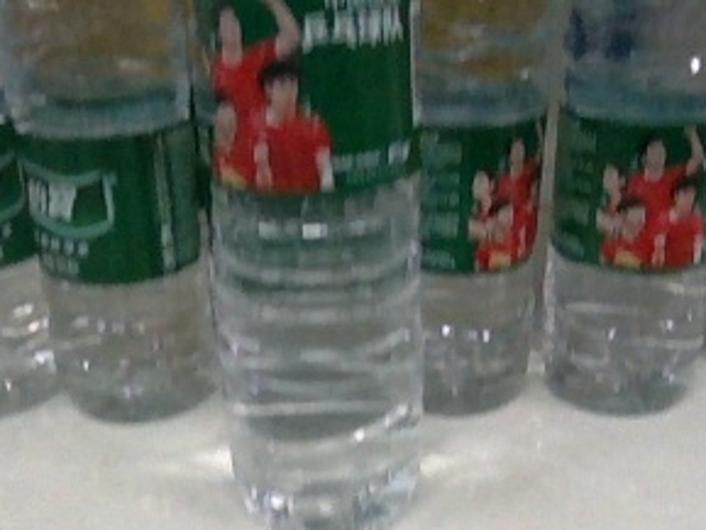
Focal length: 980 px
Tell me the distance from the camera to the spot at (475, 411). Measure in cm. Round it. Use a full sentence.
The distance between the camera and the spot at (475, 411) comes out to 39 cm.
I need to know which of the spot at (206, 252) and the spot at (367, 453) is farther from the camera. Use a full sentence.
Out of the spot at (206, 252) and the spot at (367, 453), the one further from the camera is the spot at (206, 252).
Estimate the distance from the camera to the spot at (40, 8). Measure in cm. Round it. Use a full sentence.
Seen from the camera, the spot at (40, 8) lies at a depth of 33 cm.
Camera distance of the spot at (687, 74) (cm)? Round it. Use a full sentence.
Looking through the camera, the spot at (687, 74) is about 34 cm away.
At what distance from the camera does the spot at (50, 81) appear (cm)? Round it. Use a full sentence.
In camera coordinates, the spot at (50, 81) has a depth of 34 cm.
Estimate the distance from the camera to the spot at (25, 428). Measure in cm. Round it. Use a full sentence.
The depth of the spot at (25, 428) is 39 cm.
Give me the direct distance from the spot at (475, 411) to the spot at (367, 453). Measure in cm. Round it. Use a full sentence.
The straight-line distance between the spot at (475, 411) and the spot at (367, 453) is 9 cm.
